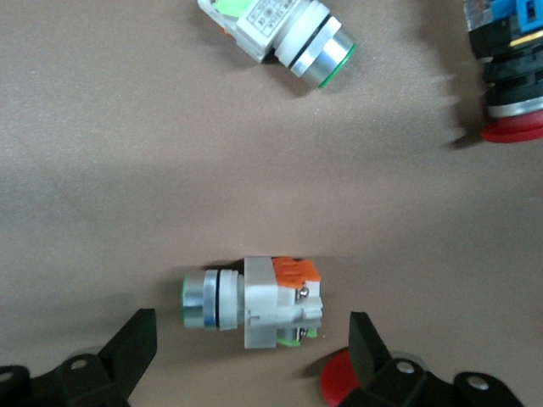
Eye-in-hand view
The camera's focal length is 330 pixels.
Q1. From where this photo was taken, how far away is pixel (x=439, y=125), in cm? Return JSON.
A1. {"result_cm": 16.7}

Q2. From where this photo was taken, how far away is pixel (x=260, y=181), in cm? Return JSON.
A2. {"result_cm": 16.3}

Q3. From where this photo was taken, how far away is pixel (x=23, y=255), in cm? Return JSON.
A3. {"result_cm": 15.9}

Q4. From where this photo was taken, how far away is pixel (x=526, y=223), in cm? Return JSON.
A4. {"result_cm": 18.3}

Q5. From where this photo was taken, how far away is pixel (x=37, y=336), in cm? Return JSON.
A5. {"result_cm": 16.8}

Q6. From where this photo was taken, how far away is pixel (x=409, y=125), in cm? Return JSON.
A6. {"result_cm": 16.5}

